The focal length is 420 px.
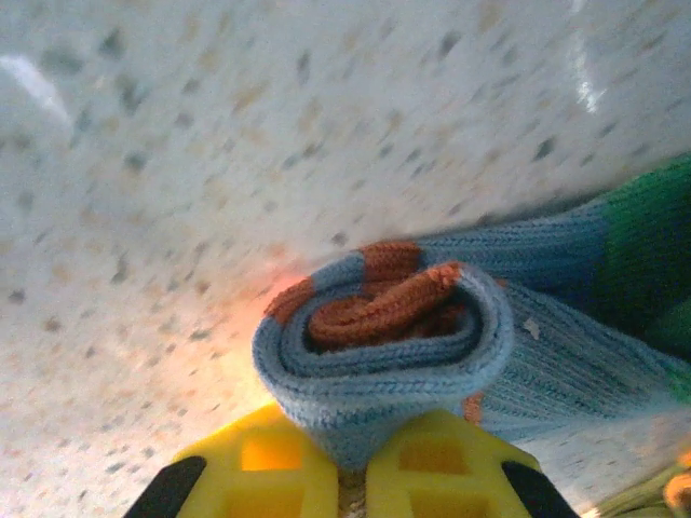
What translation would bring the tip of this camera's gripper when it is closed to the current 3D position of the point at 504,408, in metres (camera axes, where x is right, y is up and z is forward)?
(0.035, 0.000, 0.003)

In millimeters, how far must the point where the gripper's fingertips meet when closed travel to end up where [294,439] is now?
26

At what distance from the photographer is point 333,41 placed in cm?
5.6

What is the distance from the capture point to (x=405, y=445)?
0.069 meters

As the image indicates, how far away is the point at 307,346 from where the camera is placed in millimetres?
76

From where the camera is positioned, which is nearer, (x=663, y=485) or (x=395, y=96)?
(x=395, y=96)

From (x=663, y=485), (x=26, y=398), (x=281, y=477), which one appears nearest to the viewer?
(x=281, y=477)

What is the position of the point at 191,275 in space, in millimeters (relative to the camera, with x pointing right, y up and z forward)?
(-28, -3, 75)

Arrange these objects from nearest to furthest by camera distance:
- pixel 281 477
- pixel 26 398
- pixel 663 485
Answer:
pixel 281 477, pixel 26 398, pixel 663 485

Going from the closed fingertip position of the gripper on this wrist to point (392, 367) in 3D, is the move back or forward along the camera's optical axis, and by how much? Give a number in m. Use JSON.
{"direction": "back", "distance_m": 0.024}

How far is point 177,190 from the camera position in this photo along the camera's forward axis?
2.55 inches

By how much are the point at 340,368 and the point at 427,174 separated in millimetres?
36

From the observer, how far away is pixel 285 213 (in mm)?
71

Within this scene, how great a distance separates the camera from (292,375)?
7.0 cm

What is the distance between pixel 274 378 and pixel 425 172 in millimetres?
43

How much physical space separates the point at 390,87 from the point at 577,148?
3.8 cm

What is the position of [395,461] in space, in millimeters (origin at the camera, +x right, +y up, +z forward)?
(8, -30, 63)

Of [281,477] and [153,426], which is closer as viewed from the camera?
[281,477]

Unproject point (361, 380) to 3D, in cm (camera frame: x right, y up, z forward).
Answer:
(0.2, -1.9, 6.6)

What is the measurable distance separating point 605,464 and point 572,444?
0.132 ft

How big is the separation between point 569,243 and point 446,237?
0.026 meters

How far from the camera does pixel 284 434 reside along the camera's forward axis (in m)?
0.071

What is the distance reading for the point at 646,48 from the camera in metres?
0.066

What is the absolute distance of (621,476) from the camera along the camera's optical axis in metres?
0.200

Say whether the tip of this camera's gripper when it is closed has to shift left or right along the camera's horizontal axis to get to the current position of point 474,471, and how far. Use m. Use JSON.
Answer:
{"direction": "right", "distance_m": 0.017}
